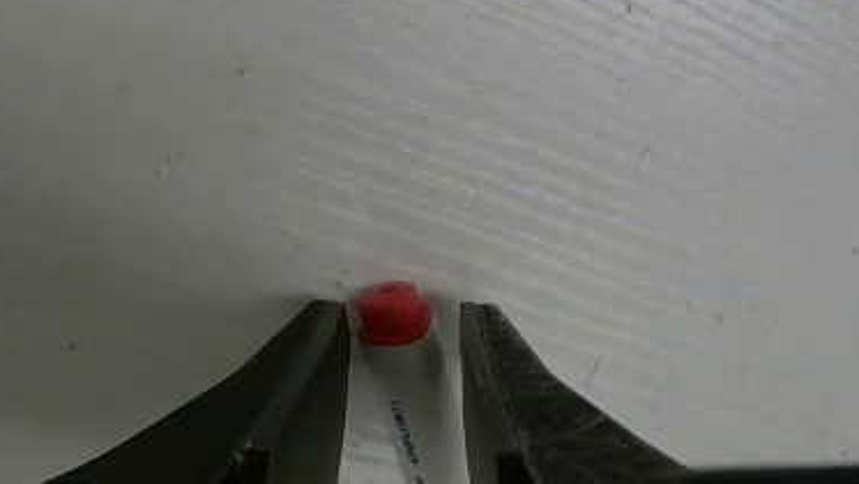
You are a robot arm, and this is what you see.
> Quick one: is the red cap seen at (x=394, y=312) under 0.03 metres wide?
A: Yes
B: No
A
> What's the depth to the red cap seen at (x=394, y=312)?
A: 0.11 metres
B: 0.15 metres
B
